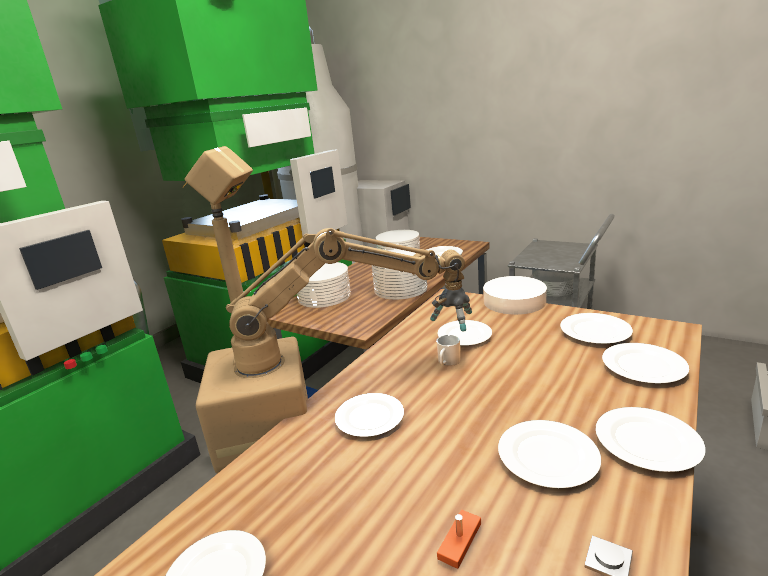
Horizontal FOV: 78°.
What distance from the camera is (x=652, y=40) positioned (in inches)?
117.53

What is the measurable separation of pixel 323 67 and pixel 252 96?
115.2 centimetres

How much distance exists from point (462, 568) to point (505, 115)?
10.916ft

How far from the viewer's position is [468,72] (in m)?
3.657

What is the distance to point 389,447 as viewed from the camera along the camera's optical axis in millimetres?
1375

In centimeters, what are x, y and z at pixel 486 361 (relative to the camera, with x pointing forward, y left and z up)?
(175.4, -37.7, -27.1)

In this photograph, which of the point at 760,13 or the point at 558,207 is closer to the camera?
the point at 760,13

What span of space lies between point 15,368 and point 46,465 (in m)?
0.454

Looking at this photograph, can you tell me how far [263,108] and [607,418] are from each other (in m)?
2.569

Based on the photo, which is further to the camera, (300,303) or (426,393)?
(300,303)

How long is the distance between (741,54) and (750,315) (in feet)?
5.473

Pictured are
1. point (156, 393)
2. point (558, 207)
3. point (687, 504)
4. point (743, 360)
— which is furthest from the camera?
point (558, 207)

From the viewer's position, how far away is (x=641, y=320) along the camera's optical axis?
1.927 m

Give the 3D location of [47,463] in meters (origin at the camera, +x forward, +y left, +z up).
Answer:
(2.096, 1.481, -0.772)

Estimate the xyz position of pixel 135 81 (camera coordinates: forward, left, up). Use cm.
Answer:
(275.3, 143.6, 119.3)

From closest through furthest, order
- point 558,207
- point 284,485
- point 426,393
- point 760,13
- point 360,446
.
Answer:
point 284,485 < point 360,446 < point 426,393 < point 760,13 < point 558,207

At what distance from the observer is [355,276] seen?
3054mm

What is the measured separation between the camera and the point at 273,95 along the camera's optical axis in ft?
9.872

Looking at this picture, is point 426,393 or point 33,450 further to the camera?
point 33,450

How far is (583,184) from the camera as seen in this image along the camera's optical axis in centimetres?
350.8

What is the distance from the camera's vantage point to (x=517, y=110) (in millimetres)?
3567

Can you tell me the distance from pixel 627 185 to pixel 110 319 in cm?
331.8

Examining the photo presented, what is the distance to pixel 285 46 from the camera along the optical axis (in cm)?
299.8
